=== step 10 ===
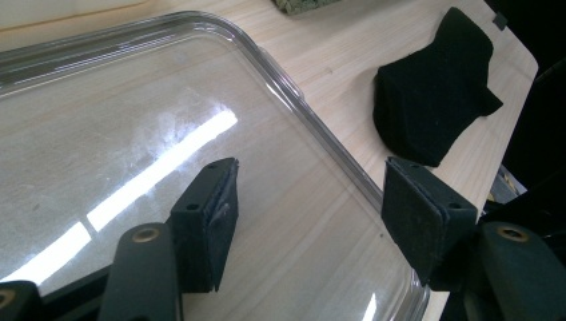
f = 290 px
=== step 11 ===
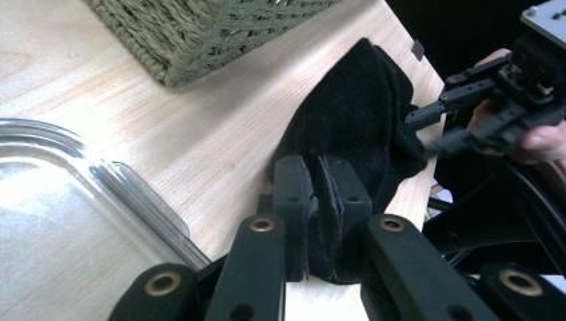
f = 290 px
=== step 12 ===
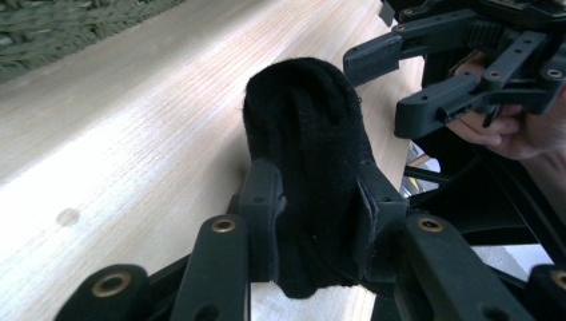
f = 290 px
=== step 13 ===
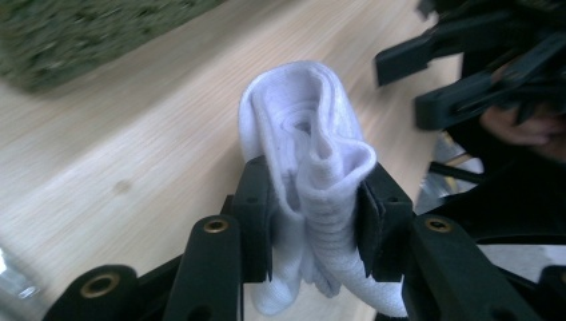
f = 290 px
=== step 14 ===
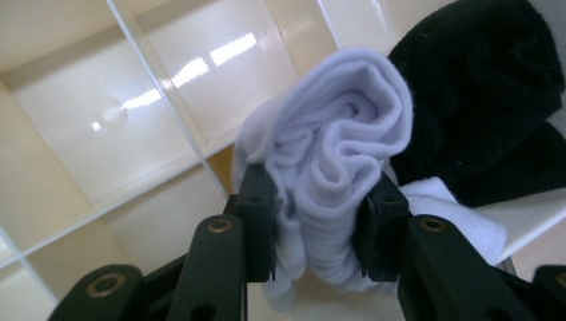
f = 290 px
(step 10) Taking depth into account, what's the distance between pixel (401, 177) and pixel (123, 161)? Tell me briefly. It comes to 4.2 inches.
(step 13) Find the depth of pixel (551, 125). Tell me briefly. Approximately 7.6 inches.
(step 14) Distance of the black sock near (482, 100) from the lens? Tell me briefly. Close to 3.7 inches.
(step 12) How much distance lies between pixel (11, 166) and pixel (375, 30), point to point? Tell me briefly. I get 13.0 inches.
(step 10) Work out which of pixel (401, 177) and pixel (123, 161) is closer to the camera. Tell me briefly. I'd say pixel (401, 177).
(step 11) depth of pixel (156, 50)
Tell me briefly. That's 5.1 inches.
